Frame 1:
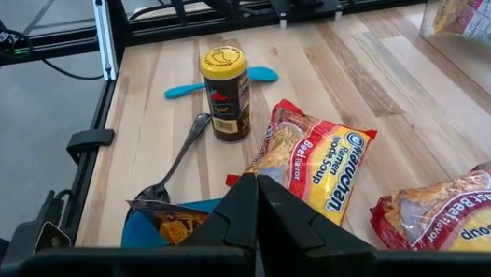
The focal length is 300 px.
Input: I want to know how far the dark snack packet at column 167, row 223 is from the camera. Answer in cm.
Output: 22.2 centimetres
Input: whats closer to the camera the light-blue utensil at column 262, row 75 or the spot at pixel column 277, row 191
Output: the spot at pixel column 277, row 191
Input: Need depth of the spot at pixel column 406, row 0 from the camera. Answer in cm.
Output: 61.2 centimetres
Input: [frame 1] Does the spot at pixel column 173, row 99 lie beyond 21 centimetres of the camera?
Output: yes
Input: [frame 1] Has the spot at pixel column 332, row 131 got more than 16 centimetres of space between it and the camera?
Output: yes
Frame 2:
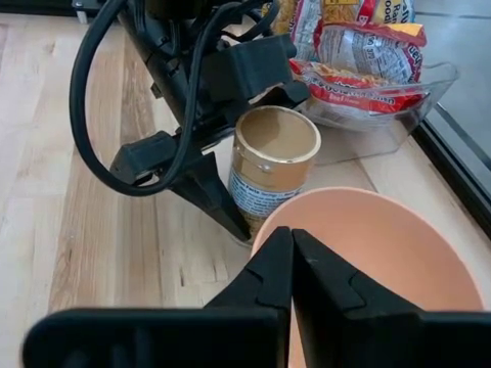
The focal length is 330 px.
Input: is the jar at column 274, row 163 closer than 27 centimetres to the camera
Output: yes
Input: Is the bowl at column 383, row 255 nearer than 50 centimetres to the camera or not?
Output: yes
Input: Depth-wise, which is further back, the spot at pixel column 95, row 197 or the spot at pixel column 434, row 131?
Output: the spot at pixel column 434, row 131
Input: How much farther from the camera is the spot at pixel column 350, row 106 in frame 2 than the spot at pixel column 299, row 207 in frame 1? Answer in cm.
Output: 24.6 centimetres
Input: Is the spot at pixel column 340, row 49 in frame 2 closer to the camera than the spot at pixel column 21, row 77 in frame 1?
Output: yes
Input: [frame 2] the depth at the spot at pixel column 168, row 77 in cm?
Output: 23.1 centimetres
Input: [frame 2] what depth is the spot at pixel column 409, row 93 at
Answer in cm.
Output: 32.4 centimetres
